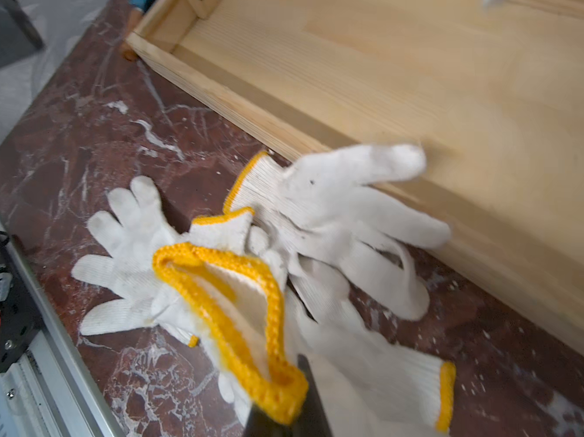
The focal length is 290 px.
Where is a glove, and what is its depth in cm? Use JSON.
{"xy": [326, 218], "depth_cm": 24.1}
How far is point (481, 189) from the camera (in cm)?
22.8
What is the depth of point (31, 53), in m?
0.104
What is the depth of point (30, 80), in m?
0.554
